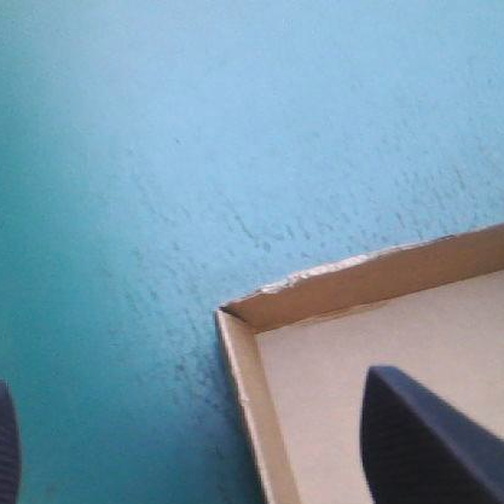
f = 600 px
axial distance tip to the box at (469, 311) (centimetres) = 23.2
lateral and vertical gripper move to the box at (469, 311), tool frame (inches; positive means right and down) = [7.0, 3.5]
